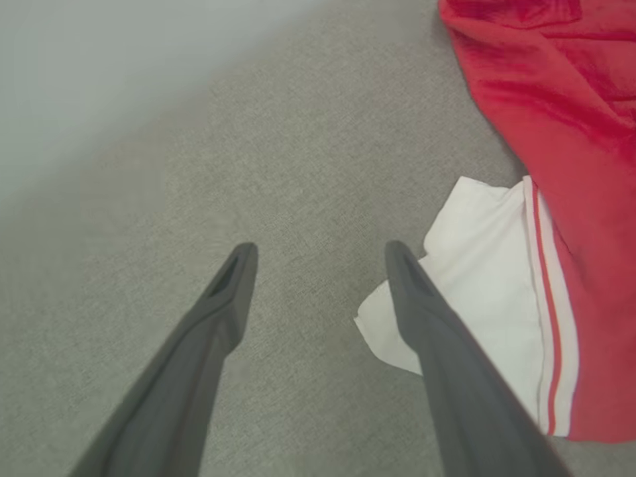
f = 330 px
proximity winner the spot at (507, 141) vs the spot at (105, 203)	the spot at (507, 141)
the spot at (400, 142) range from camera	0.249 metres
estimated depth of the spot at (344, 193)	0.243 metres
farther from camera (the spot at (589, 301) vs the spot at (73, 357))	the spot at (73, 357)
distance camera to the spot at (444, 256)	0.215 metres
